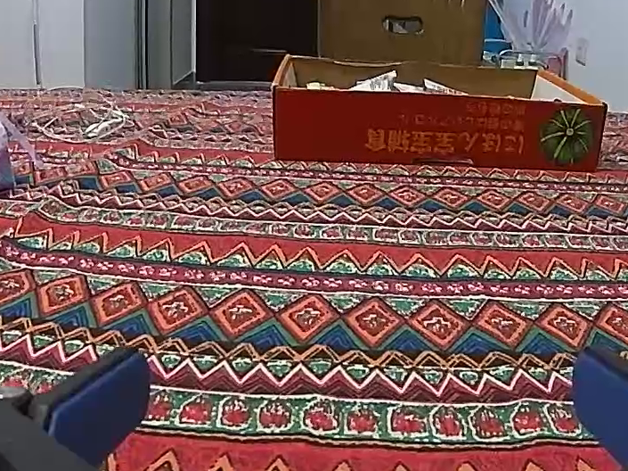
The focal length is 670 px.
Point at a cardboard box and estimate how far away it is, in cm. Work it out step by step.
Pixel: (513, 119)
Endpoints: (273, 107), (604, 120)
Apparent size = sqrt((604 - 273)**2 + (120 - 107)**2) = 331 px
Actual size ~ 32.4 cm
Distance from the camera = focal length * actual size / apparent size = 670 * 32.4 / 331 = 65.6 cm
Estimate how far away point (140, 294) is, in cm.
36.2
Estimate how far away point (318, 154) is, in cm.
63.0
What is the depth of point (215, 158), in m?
0.623
